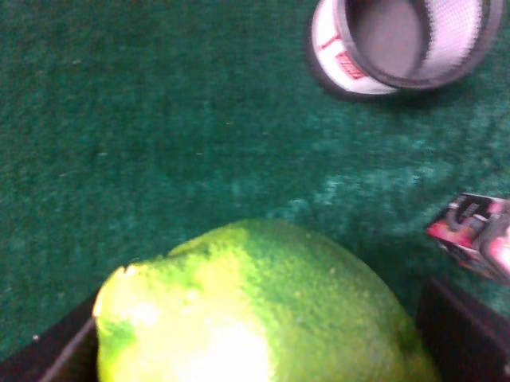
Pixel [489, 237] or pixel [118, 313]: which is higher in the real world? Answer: Pixel [118, 313].
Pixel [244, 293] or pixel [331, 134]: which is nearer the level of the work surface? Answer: Pixel [331, 134].
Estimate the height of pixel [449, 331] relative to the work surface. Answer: 257mm.
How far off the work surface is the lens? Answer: 347mm.
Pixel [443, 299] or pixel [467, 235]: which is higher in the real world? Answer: Pixel [443, 299].
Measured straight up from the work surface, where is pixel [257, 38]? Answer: 0mm.
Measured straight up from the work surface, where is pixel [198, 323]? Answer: 270mm.
